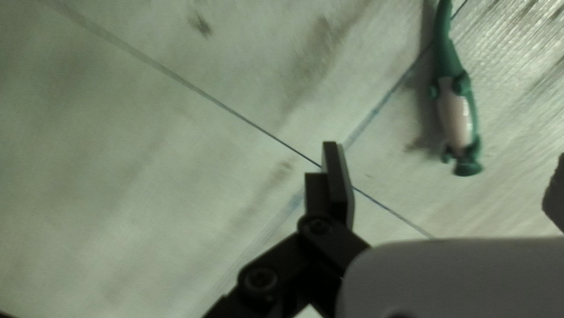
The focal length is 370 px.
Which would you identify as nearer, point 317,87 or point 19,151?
point 317,87

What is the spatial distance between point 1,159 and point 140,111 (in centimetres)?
11.5

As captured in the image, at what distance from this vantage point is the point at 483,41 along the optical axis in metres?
0.245

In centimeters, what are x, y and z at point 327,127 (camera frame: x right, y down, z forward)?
(3.4, -2.3, 27.1)

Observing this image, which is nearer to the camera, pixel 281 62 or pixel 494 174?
pixel 281 62

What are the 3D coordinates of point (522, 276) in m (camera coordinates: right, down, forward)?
(0.048, 0.023, 0.071)

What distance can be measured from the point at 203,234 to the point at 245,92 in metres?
0.128

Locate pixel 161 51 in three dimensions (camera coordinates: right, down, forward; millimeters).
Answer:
(-81, -72, 250)

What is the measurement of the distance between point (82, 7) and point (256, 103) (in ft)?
0.413

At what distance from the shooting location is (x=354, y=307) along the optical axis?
0.231 ft

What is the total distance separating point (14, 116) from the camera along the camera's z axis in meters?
0.269

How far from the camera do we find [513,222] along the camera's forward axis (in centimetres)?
30.6

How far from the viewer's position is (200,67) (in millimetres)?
254

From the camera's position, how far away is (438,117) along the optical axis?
265 mm

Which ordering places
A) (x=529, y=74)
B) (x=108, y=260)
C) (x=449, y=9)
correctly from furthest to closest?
(x=108, y=260), (x=529, y=74), (x=449, y=9)

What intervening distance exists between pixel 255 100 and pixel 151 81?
0.240 ft

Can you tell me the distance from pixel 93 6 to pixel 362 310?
0.251 m

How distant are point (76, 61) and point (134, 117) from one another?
0.051 m

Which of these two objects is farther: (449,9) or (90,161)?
(90,161)

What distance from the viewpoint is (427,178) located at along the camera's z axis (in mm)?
289

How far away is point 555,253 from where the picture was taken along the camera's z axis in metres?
0.076

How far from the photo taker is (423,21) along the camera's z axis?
9.46 inches

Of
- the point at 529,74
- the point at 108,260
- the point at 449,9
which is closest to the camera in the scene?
the point at 449,9
